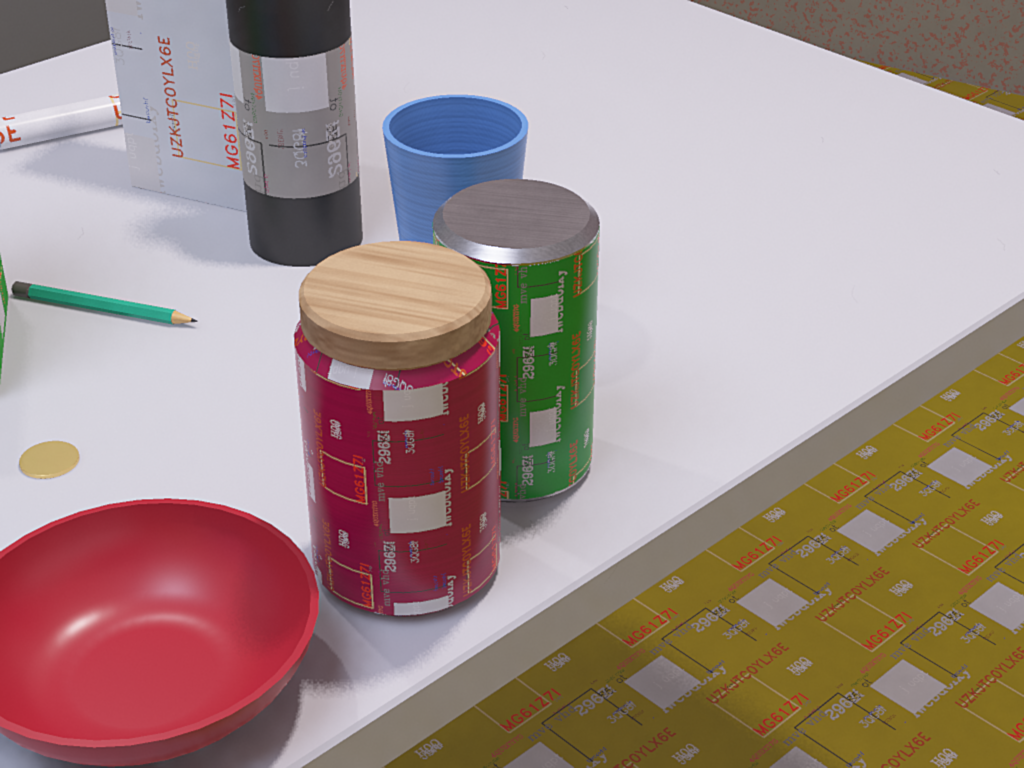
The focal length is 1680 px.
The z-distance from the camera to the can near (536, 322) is 65.2 centimetres.
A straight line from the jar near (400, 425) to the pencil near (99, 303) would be 29.4 centimetres long.
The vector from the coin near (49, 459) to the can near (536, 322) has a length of 23.0 centimetres.
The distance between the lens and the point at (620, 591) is 68.9 centimetres.
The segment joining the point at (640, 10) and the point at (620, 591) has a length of 58.5 centimetres.
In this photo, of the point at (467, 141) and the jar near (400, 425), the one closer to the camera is the jar near (400, 425).
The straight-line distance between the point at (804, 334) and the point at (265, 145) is 28.1 centimetres.
